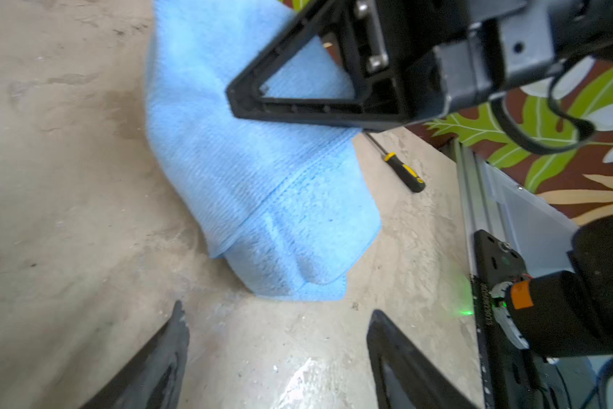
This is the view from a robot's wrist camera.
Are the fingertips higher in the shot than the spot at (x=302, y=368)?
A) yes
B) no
A)
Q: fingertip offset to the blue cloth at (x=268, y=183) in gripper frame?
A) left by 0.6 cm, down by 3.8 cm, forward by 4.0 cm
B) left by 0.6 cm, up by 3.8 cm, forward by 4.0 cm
B)
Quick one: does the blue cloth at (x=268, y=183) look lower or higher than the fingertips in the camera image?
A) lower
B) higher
B)
